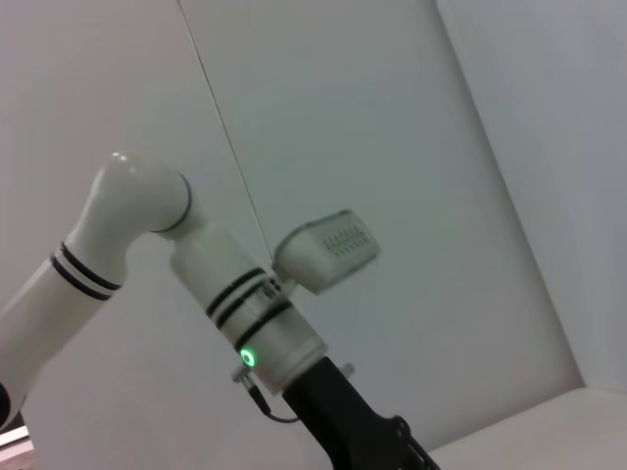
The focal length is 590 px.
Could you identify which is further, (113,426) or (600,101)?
(113,426)

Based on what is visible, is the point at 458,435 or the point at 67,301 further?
the point at 458,435

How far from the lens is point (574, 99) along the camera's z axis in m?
0.73

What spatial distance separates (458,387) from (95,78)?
719mm

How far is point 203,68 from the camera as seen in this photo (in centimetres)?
91.6

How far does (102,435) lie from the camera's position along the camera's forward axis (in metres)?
0.82

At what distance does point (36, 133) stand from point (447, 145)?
0.63 m

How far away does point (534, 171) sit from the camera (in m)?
0.86

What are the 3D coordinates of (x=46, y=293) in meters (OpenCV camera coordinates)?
(-0.214, 0.044, 0.468)

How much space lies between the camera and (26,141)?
2.826 ft

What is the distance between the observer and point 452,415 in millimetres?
907

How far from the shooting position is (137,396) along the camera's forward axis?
0.84 meters

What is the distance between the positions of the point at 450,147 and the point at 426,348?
1.074 feet

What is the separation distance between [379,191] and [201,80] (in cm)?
32.4

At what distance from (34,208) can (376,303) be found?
1.690 ft

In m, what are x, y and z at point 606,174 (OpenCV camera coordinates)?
(0.342, -0.075, 0.717)

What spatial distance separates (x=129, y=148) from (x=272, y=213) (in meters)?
0.23

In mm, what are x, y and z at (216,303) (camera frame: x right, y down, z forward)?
(-85, 53, 480)

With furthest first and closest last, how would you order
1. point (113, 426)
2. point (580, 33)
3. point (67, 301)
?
point (113, 426) > point (580, 33) > point (67, 301)

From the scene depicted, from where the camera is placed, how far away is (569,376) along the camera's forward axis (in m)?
0.93

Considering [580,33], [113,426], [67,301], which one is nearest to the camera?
[67,301]

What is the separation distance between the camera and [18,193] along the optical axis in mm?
848
